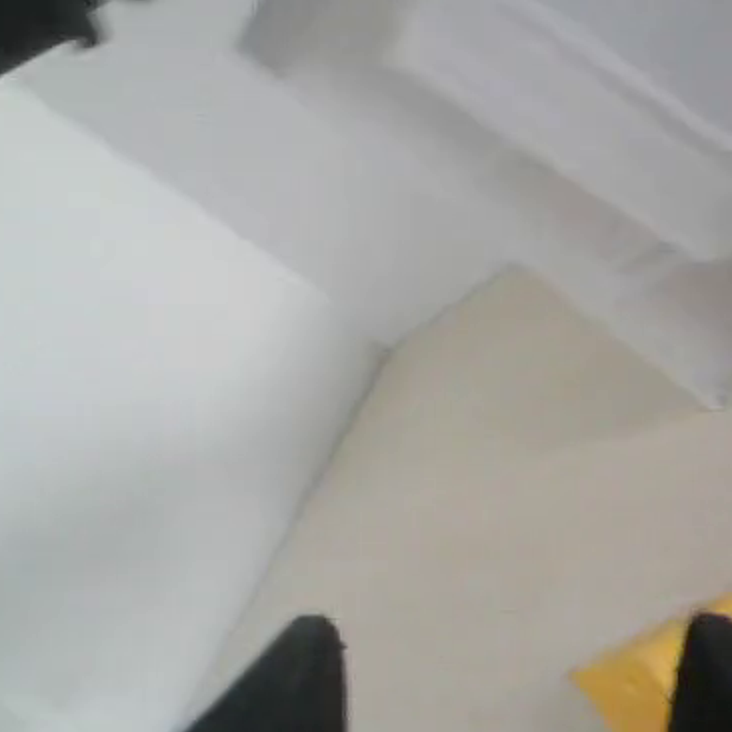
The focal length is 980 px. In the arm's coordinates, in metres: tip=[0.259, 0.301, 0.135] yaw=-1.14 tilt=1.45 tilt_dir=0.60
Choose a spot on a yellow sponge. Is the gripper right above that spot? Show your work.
Yellow sponge: at (629, 683)
Spot straight below the gripper: right of the image
Offset right in the image ≈ -0.085 m
Offset up in the image ≈ 0.127 m
Image right, in the arm's axes = (cos(yaw), sin(yaw)) = (cos(-1.14), sin(-1.14)) = (0.418, -0.909)
Image up, in the arm's axes = (-sin(yaw), cos(yaw)) = (0.909, 0.418)
Move = offset right × image right + offset up × image up = -0.085 × (0.418, -0.909) + 0.127 × (0.909, 0.418) = (0.080, 0.130) m
Target = tip + move = (0.259, 0.301) + (0.080, 0.130) = (0.339, 0.431) m
Distance to move = √(0.080² + 0.130²) = 0.153 m
Lined up (within 0.02 m)? 0.153 ≥ 0.02, so no
